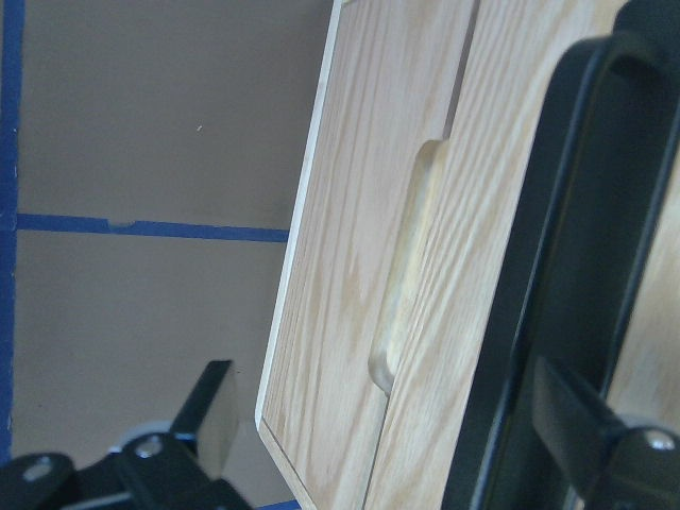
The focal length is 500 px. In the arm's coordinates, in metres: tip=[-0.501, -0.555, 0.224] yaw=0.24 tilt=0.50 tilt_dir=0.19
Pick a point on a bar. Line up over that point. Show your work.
Bar: pixel (542, 267)
Spot straight below the gripper: (221, 245)
Gap right in the picture ~ 0.030 m
Gap up in the picture ~ 0.039 m, after correcting for the viewing angle (in raw pixels, the point is below the landing spot)
Picture right, in the arm's axes = (cos(yaw), sin(yaw)) = (cos(0.24), sin(0.24)) = (0.971, 0.238)
Picture up, in the arm's axes = (-sin(yaw), cos(yaw)) = (-0.238, 0.971)
Move = gap right * picture right + gap up * picture up = 0.030 * (0.971, 0.238) + 0.039 * (-0.238, 0.971) = (0.020, 0.045) m
New position = tip + move = (-0.501, -0.555) + (0.020, 0.045) = (-0.481, -0.510) m
Distance to move = sqrt(0.020**2 + 0.045**2) = 0.049 m
Lined up to begin with (within 0.02 m)? 0.049 >= 0.02, so no
